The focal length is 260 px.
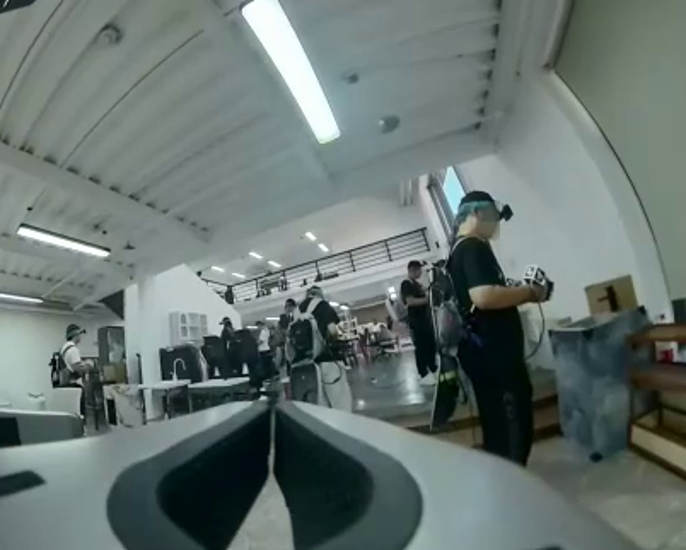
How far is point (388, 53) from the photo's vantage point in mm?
1605

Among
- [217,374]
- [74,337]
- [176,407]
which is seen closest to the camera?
[74,337]

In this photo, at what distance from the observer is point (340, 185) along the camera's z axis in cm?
293.2

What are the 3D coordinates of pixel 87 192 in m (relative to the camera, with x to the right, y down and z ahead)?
(-2.281, -0.806, 1.579)

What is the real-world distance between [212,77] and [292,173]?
134.7 centimetres

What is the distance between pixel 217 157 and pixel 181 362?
3.026 meters

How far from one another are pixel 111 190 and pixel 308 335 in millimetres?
2392

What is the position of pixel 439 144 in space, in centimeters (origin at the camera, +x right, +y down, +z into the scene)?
(111.9, -142.5, 276.2)

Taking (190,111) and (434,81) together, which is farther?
(434,81)

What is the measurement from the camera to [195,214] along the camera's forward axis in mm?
2770

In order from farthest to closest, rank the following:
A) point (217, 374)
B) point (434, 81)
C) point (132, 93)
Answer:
point (217, 374)
point (434, 81)
point (132, 93)

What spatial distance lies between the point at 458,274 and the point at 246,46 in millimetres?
1737

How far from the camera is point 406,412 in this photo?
8.013 feet

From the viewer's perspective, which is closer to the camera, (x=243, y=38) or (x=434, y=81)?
(x=243, y=38)

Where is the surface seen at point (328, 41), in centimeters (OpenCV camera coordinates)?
(-0.4, -154.1, 140.4)

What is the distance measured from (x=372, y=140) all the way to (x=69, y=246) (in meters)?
3.585

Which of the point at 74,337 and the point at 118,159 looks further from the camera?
the point at 74,337

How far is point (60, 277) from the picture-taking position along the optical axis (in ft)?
9.387

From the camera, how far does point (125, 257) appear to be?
3151mm

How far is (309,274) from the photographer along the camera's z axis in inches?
210.18

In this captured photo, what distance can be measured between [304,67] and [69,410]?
3637 mm

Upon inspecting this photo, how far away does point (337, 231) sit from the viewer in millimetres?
5428

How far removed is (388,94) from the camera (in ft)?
6.544
